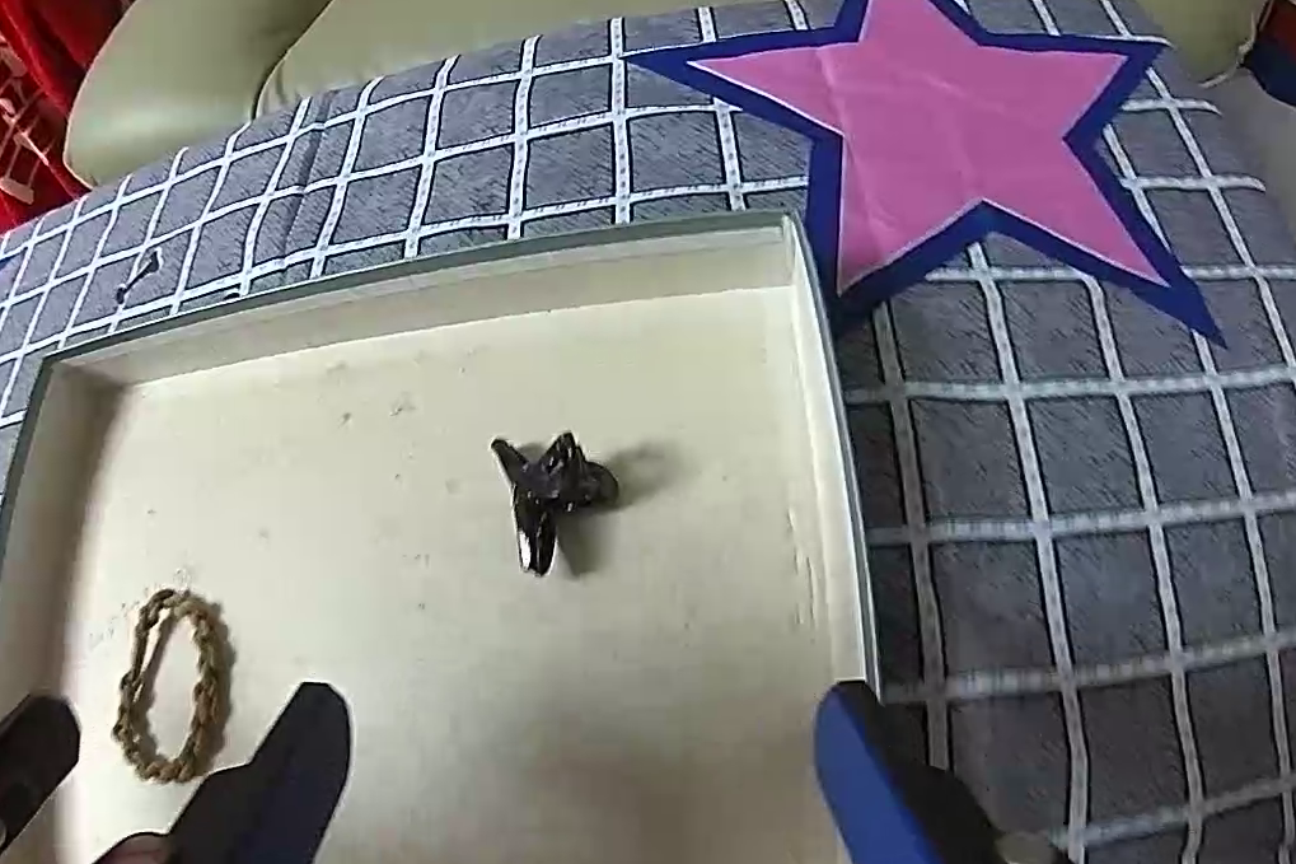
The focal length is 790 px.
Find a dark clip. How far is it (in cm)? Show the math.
Location: (553, 484)
Edges: (513, 508), (617, 483)
Apparent size = √((617 − 513)² + (508 − 483)²) = 107 px
Real size ≈ 3.0 cm
Distance = focal length × real size ÷ apparent size = 790 × 3.0 ÷ 107 = 22.1 cm
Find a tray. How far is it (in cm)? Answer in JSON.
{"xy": [583, 835], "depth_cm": 19.0}
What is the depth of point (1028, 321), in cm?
21.3
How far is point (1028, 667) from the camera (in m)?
0.179
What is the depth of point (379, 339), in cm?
26.1
